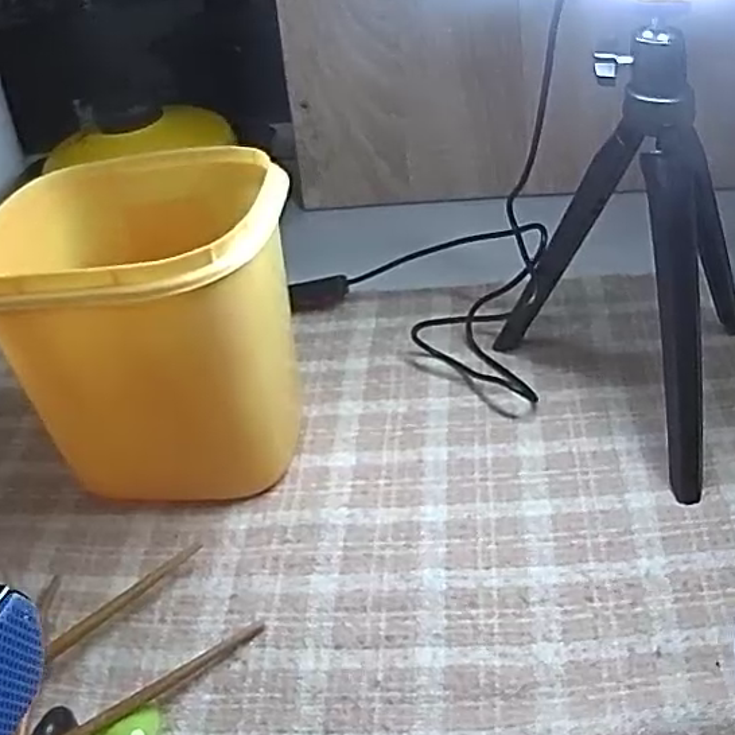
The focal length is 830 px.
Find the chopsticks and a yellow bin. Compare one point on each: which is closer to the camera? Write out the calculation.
Chopsticks: at (127, 708), depth: about 29.1 cm
Yellow bin: at (152, 345), depth: about 32.2 cm
Depths: 29.1 < 32.2
Closer: chopsticks
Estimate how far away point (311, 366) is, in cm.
47.0
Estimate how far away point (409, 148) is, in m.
0.603
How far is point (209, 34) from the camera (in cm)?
67.5
